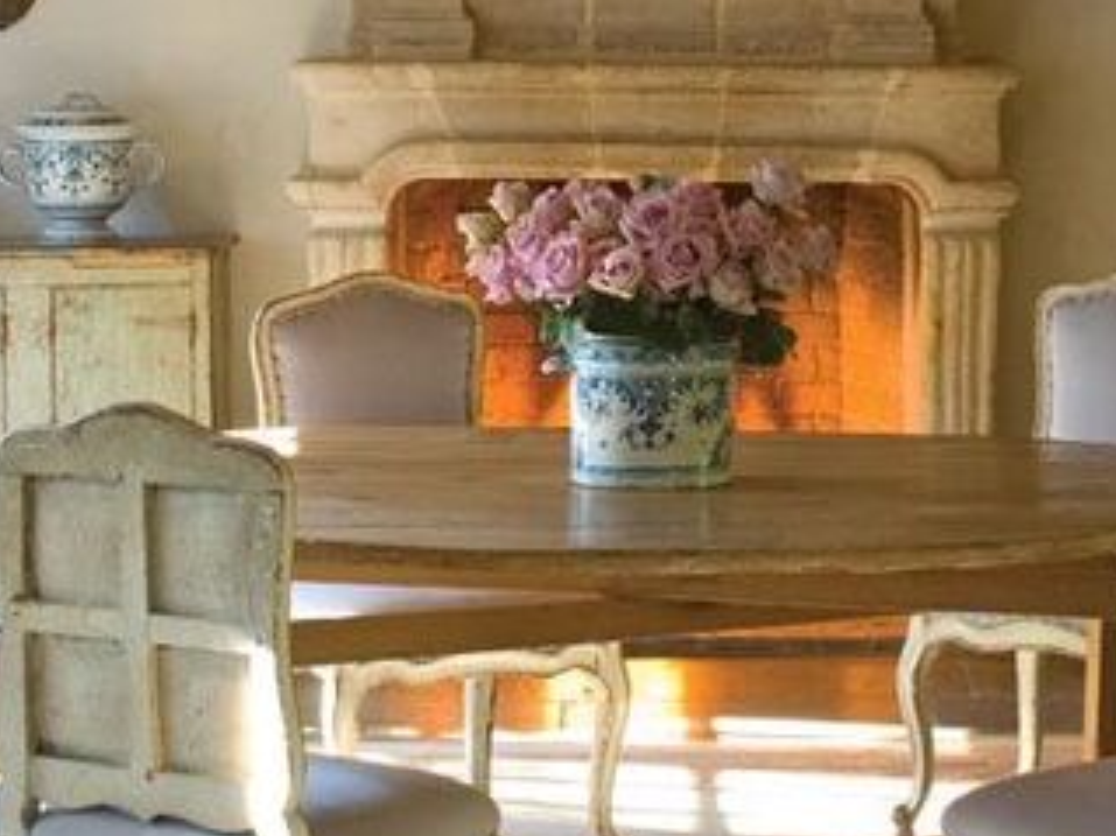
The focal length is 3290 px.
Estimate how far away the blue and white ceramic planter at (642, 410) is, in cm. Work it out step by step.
Opposite edges: (568, 410), (735, 410)
Physical span ≈ 24.1 cm
Apparent span = 735 - 568 = 167 px
Depth = focal length · physical span / apparent span = 3290 · 24.1 / 167 = 474.8 cm
